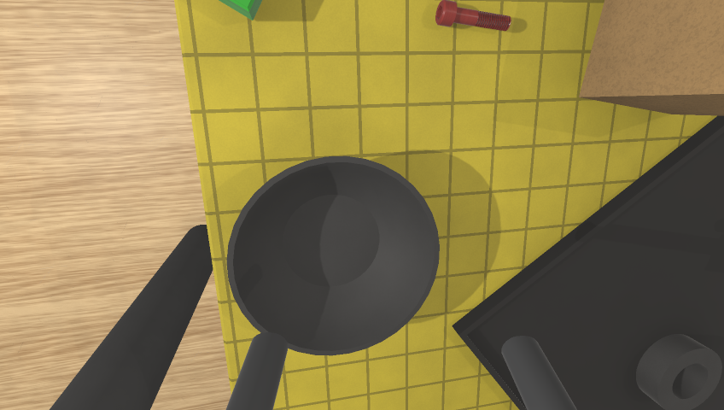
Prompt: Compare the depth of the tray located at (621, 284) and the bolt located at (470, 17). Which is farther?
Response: tray

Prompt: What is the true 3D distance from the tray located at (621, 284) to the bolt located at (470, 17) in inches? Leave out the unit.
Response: 8.7

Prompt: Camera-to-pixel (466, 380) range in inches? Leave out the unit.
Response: 10.9

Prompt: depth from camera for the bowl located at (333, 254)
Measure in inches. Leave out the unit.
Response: 9.0

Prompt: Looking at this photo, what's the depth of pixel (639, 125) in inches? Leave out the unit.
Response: 9.9

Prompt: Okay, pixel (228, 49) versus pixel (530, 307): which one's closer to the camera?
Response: pixel (228, 49)

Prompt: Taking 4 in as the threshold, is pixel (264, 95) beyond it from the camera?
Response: yes

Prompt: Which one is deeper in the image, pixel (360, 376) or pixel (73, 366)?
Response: pixel (73, 366)

